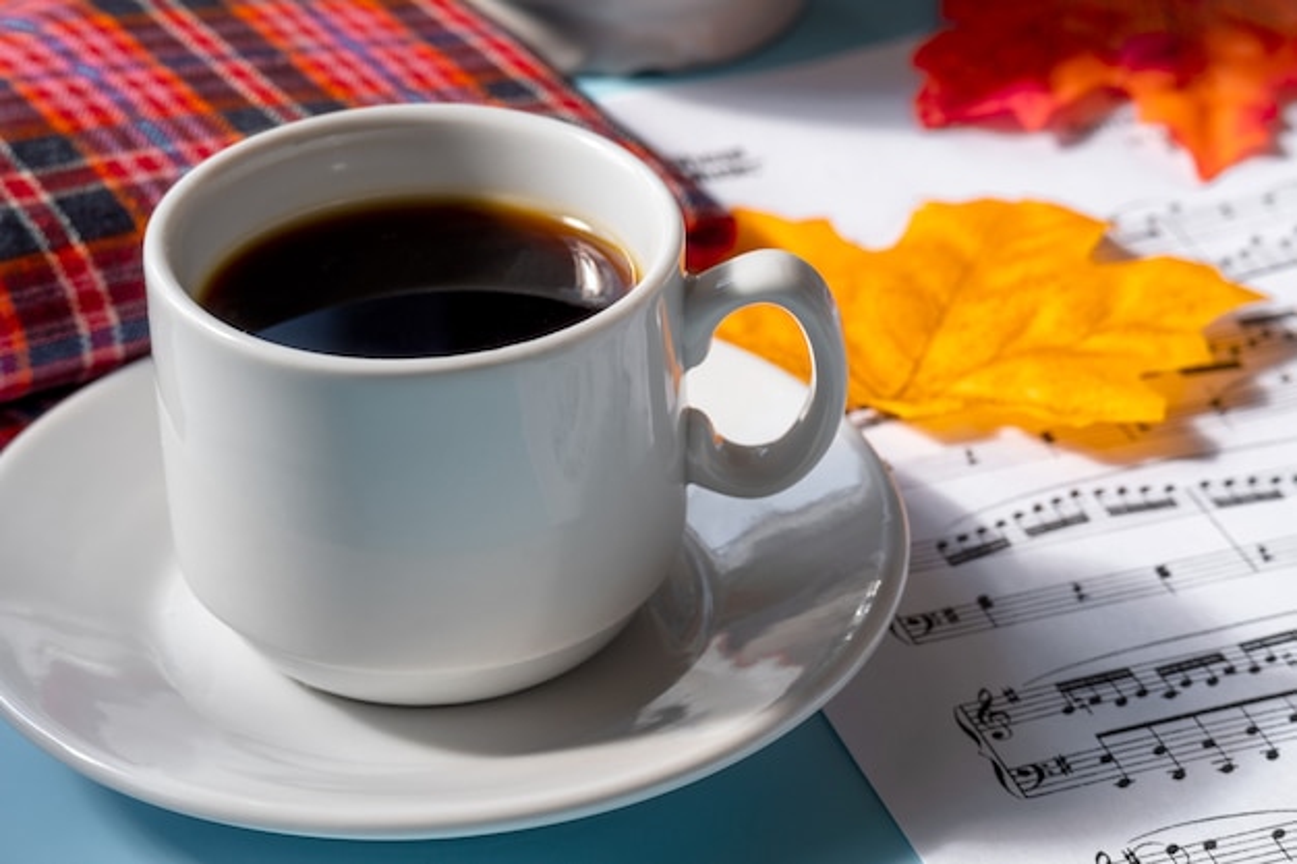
Q: Answer this for the image: the yellow maple leaf near <997, 315> closer to the camera than the black coffee? Return a boolean.
A: False
Q: distance camera the white coffee cup
I need it in cm. No need to be exact.
A: 37
Q: How far does the camera sit from the cup rim near <376, 121>? I need it in cm. No need to be exact.
A: 42
Q: How far apart are the white coffee cup near <456, 442> and the yellow maple leaf near <997, 315> in real space, point to point? I need it in cm. No need to be exact.
A: 17
Q: How far from the black coffee near <417, 278> is the cup rim near <376, 121>? I need it in cm. No need to be exact.
A: 3
Q: Work out which of the spot at pixel <309, 440> and the spot at pixel <715, 90> is closer to the camera.
A: spot at pixel <309, 440>
